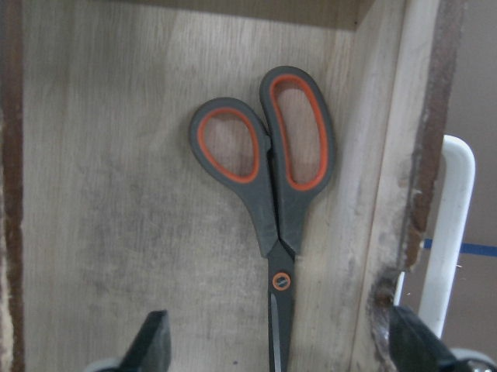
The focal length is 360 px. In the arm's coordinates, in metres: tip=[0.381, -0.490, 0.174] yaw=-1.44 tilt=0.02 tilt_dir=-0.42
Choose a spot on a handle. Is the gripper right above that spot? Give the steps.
Handle: pixel (296, 195)
Where the gripper would land: (270, 279)
Error right in the image: about 0.014 m
Error up in the image: about 0.049 m
Image right, in the arm's axes = (cos(yaw), sin(yaw)) = (cos(-1.44), sin(-1.44)) = (0.130, -0.991)
Image up, in the arm's axes = (-sin(yaw), cos(yaw)) = (0.991, 0.130)
Move = error right * image right + error up * image up = 0.014 * (0.130, -0.991) + 0.049 * (0.991, 0.130) = (0.050, -0.008) m
Target = tip + move = (0.381, -0.490) + (0.050, -0.008) = (0.431, -0.498) m
Distance to move = sqrt(0.050^2 + (-0.008)^2) = 0.051 m
Lined up (within 0.02 m)? 0.051 >= 0.02, so no
